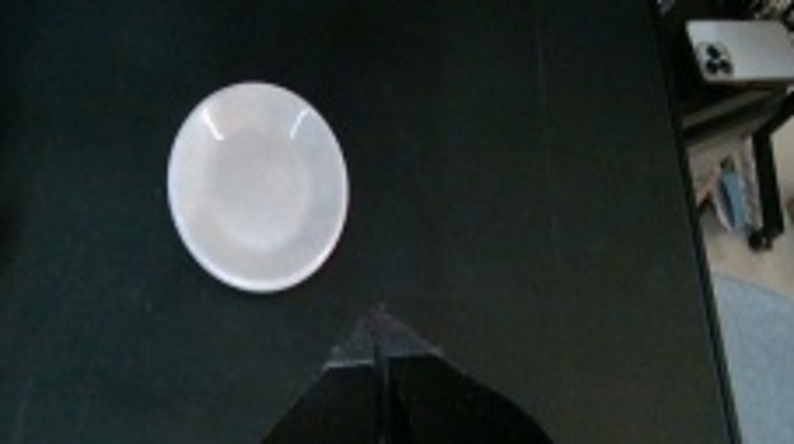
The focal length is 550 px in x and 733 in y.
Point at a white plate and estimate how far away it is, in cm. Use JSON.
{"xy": [260, 187], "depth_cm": 33.4}
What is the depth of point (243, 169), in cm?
33.4
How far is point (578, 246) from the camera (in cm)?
38.1
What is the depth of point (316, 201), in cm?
33.8
